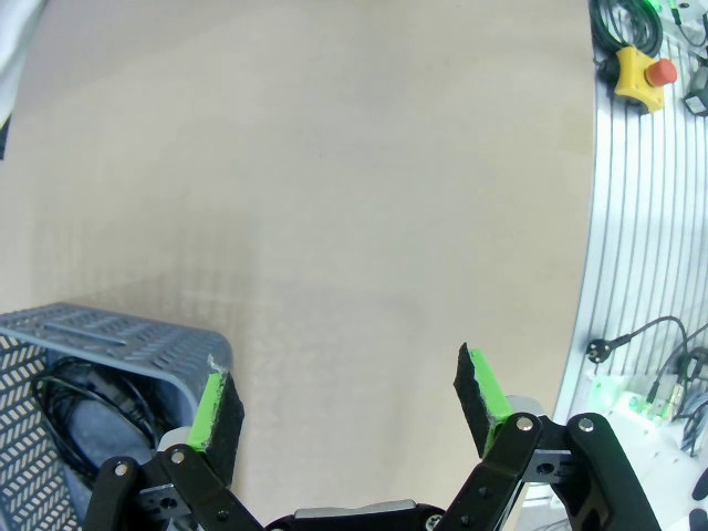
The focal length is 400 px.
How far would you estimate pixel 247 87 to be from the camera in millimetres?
305

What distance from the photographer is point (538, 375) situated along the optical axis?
351 millimetres

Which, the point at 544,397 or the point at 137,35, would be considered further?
the point at 544,397

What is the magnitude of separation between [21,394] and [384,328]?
35.0 centimetres

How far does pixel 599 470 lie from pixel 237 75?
351mm

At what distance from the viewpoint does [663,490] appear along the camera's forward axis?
1.094ft

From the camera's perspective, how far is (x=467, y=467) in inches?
14.08

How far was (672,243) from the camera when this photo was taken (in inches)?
19.63

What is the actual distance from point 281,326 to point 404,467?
180mm

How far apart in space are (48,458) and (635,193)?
82.4 centimetres

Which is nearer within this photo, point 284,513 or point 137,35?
point 137,35

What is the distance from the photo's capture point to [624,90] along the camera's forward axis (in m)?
0.432

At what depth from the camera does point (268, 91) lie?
307mm

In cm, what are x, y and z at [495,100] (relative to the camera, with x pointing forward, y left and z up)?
(32.0, -12.3, 15.2)

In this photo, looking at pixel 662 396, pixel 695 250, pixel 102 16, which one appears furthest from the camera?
pixel 695 250

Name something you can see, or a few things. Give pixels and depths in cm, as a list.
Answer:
- yellow emergency-stop button (642, 75): 41.3 cm

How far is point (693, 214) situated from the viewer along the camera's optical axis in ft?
1.635

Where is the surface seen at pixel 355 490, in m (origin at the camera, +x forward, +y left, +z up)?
(0.353, 0.001, -0.214)
